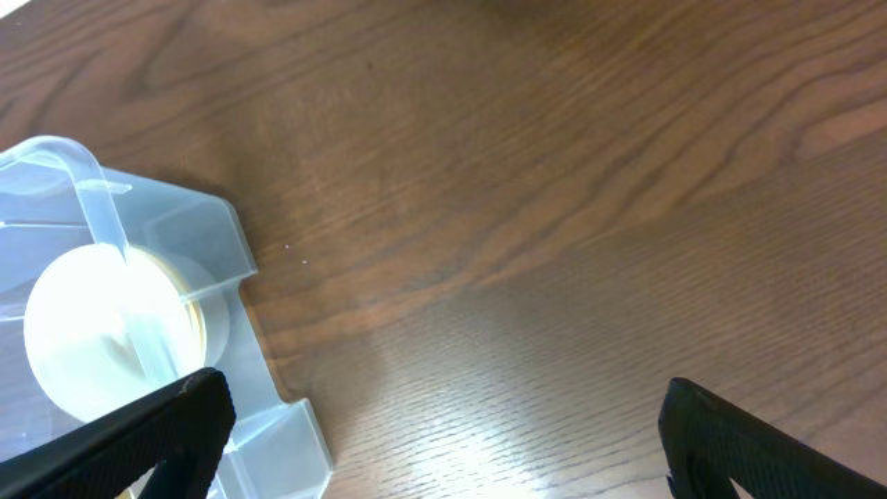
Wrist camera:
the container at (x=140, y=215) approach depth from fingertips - 17.7 centimetres
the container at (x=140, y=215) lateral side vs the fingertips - Left
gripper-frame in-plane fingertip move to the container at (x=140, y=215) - Left: 17.9 centimetres / down: 2.2 centimetres
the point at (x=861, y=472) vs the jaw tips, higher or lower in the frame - Lower
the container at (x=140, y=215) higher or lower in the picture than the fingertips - Higher
